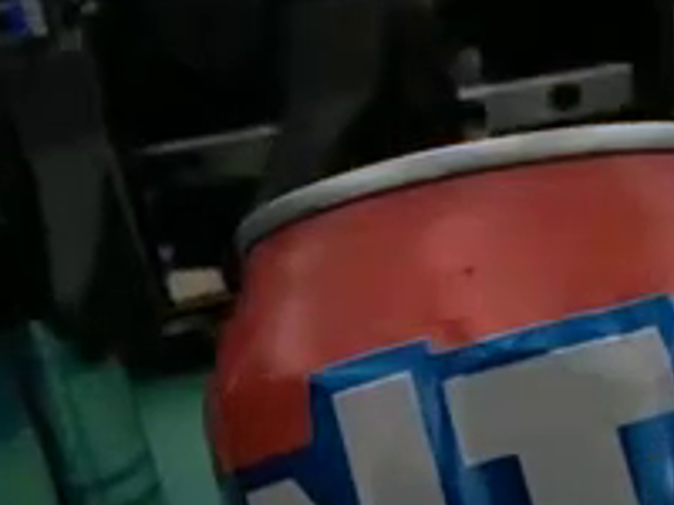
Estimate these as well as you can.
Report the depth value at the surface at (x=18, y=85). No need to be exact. Approximately 22 centimetres
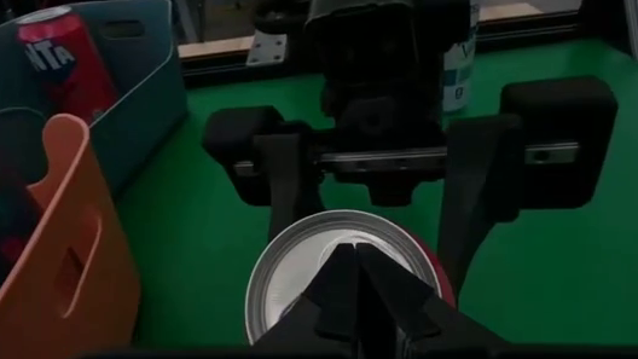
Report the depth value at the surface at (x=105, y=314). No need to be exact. Approximately 19 centimetres
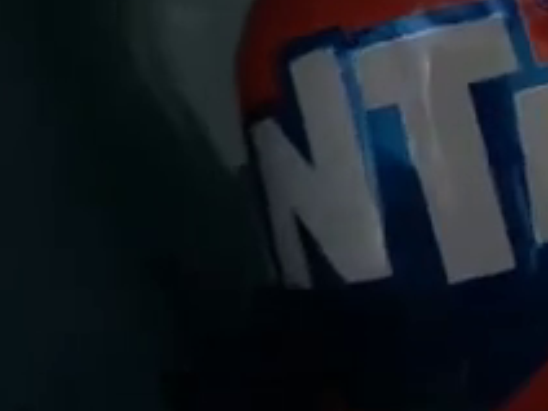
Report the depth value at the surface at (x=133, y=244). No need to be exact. Approximately 17 centimetres
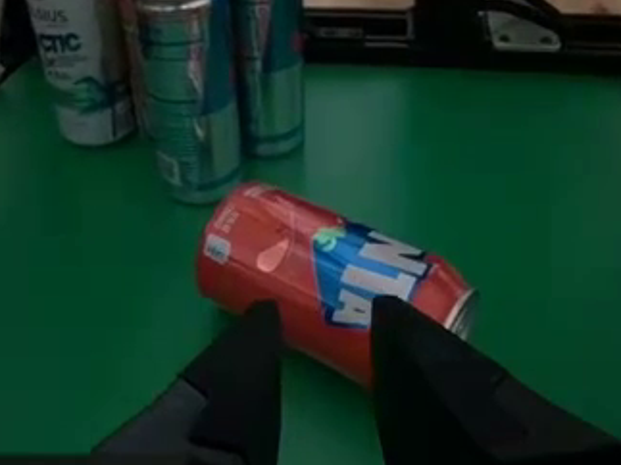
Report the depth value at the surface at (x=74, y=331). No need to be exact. Approximately 31 centimetres
